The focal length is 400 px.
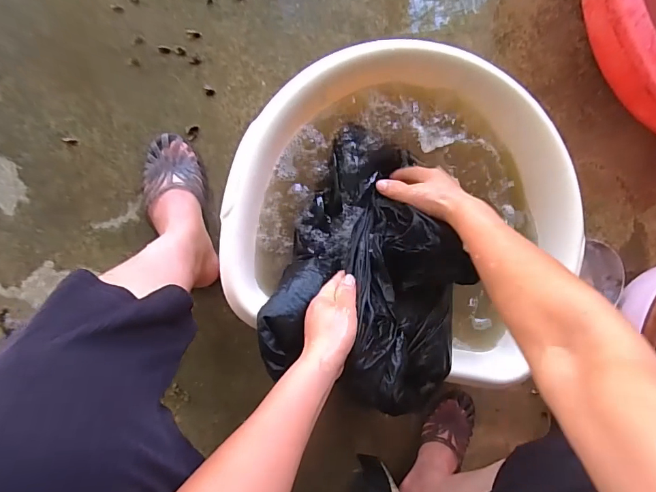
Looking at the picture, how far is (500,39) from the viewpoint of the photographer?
69.8 cm

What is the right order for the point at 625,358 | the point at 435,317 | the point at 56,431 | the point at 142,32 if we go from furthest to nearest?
1. the point at 142,32
2. the point at 435,317
3. the point at 56,431
4. the point at 625,358

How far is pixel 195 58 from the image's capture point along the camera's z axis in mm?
659

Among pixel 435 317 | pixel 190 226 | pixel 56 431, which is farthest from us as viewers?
pixel 190 226

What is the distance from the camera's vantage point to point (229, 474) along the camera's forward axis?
0.28m

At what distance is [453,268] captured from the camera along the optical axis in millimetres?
500

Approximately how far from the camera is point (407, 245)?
0.47 metres

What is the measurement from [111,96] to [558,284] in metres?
0.67

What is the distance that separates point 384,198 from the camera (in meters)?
0.51

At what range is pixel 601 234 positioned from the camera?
2.253 ft

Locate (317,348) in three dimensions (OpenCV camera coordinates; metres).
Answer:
(-0.009, 0.101, 0.388)

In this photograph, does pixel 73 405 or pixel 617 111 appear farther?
pixel 617 111

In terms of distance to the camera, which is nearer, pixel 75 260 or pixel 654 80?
pixel 654 80

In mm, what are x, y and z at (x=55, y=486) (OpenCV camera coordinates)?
(-167, 150, 256)

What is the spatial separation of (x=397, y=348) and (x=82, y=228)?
1.780ft

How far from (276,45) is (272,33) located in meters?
0.02

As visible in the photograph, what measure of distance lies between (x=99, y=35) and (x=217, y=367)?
0.60 m

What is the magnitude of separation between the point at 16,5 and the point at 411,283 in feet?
2.17

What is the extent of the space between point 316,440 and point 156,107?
58.1cm

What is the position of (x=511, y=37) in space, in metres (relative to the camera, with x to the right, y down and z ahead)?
(0.318, -0.354, 0.699)

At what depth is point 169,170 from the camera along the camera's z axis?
605mm

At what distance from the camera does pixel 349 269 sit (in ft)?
1.56

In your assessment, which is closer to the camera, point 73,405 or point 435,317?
point 73,405
